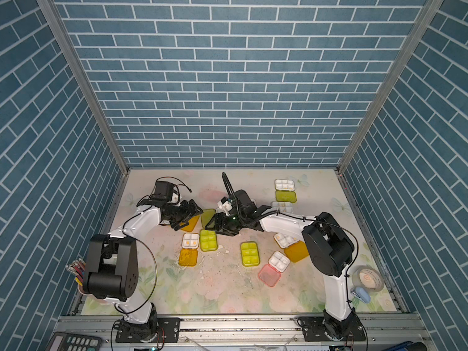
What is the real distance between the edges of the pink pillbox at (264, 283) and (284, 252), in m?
0.145
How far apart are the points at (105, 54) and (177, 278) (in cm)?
87.3
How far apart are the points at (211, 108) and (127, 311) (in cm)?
81.1
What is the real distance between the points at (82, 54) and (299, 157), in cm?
105.1
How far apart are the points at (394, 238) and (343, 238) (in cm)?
51.1
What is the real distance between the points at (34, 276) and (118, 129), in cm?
68.1
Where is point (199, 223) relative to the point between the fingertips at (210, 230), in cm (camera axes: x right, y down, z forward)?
-5.3, -1.3, 10.1
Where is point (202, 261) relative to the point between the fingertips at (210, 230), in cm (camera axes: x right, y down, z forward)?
-3.3, 12.2, -0.6
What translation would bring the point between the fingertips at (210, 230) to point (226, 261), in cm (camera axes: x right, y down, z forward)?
6.5, 12.4, -0.1
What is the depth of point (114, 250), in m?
0.505
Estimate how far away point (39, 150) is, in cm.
69.6
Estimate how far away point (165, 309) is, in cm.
80.1
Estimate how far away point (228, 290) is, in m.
0.837
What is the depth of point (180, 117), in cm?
103.3
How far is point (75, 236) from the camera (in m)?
0.857
